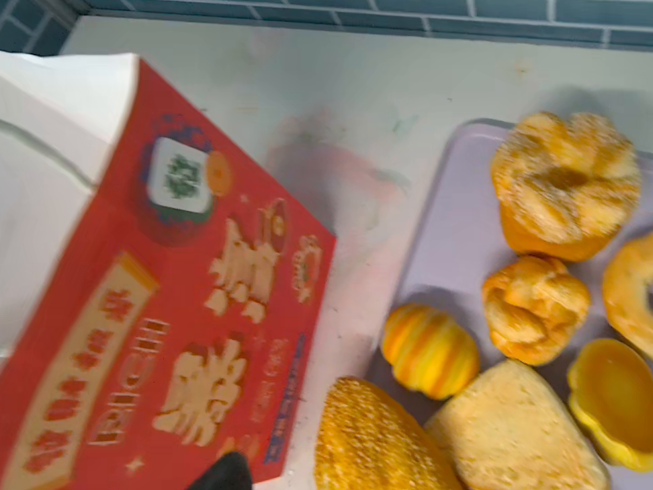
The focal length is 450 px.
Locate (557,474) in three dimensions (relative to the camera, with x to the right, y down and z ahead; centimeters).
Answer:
(15.7, 14.9, 29.1)

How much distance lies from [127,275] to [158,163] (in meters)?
0.054

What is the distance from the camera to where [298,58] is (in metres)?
0.591

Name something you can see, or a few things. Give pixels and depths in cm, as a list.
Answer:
- sugared bun (563,181): 34.4 cm

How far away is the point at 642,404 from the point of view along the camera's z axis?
28.8 centimetres

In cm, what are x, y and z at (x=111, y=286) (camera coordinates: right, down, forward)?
(-9.5, 1.7, 25.7)

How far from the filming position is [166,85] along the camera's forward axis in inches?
10.73

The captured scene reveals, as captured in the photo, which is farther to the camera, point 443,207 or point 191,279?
point 443,207

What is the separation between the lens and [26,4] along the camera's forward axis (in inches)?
30.92

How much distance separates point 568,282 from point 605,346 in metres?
0.055

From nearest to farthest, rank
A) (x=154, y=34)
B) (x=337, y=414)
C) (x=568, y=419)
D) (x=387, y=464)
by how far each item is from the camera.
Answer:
(x=568, y=419) → (x=387, y=464) → (x=337, y=414) → (x=154, y=34)

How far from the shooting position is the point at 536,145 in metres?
0.351

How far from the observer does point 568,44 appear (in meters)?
0.455

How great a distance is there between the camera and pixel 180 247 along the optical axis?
11.43 inches

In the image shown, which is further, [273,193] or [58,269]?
[273,193]

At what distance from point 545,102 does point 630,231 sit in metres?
0.158

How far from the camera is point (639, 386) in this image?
297 mm

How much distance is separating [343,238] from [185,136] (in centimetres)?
23.3
